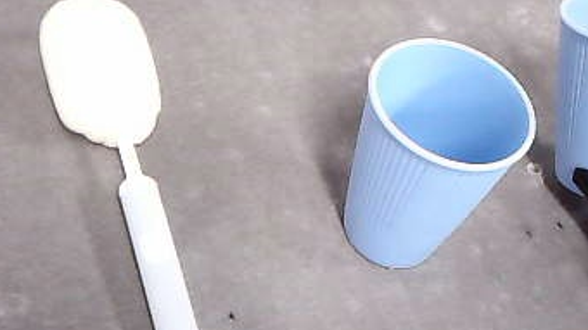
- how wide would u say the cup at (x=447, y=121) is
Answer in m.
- approximately 0.074 metres
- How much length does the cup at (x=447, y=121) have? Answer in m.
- approximately 0.118 metres
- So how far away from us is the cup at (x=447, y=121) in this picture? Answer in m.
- approximately 0.435 metres
